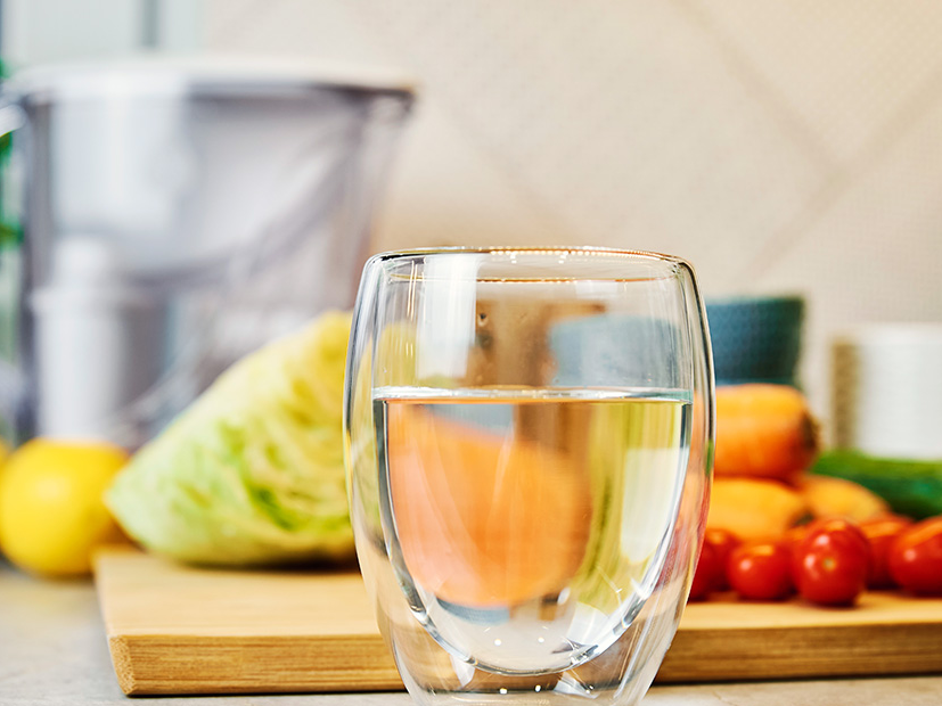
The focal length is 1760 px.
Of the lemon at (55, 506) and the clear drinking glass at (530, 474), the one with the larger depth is the lemon.
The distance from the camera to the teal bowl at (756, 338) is 772 millimetres.
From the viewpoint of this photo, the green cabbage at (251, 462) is 656 millimetres away.
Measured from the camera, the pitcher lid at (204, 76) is 749 millimetres away.
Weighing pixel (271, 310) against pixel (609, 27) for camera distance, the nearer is pixel (271, 310).
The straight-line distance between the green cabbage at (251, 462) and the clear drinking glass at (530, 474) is 219 millimetres.
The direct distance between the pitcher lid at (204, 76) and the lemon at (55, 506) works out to 194 millimetres.
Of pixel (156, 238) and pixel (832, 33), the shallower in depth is pixel (156, 238).
